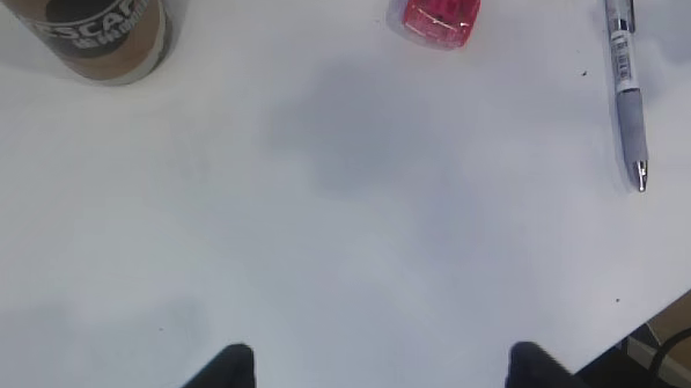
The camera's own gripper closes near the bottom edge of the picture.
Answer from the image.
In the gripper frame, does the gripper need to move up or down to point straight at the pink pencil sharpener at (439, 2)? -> up
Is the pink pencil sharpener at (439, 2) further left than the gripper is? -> no
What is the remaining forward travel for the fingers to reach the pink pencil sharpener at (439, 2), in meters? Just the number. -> 0.22
